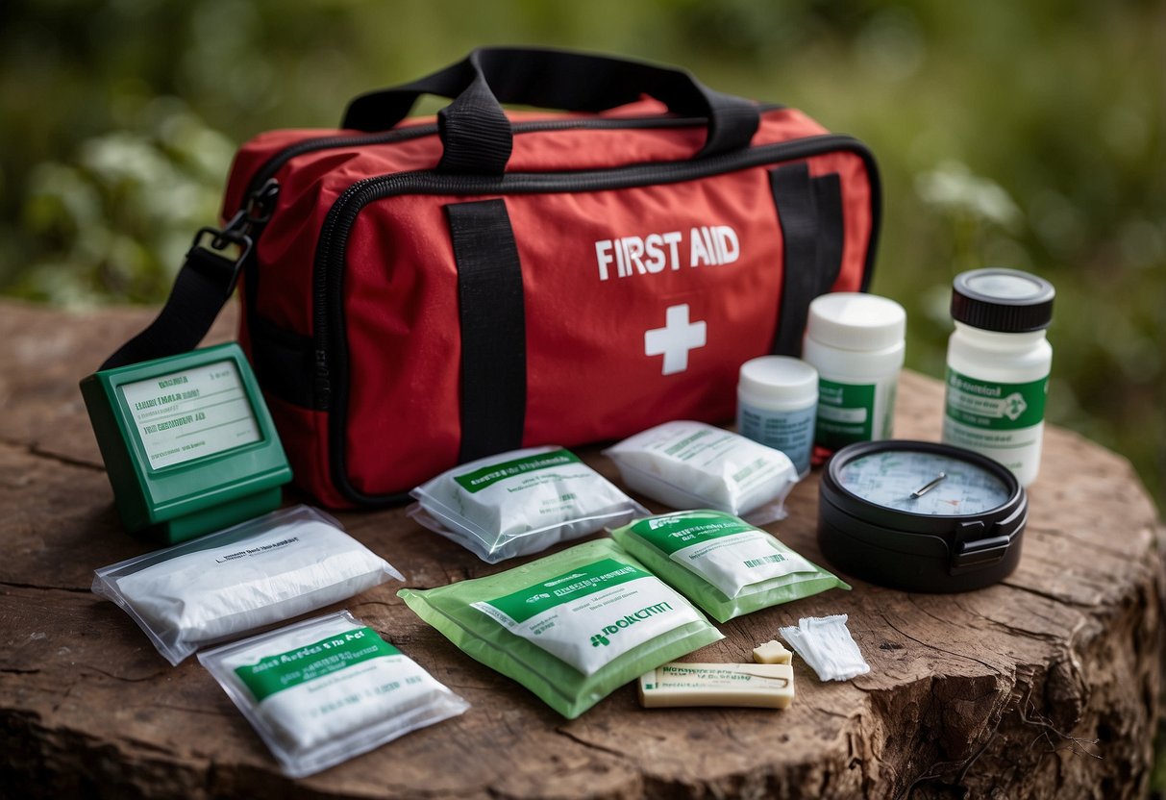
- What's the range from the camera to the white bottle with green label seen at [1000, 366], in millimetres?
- 668mm
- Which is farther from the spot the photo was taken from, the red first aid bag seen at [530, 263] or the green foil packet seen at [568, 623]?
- The red first aid bag
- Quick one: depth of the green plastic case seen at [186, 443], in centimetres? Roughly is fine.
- 64cm
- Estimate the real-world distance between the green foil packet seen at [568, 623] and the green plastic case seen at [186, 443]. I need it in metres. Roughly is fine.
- 0.16m
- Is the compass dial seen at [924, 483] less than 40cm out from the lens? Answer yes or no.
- No
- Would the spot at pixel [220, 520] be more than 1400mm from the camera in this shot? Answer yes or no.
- No
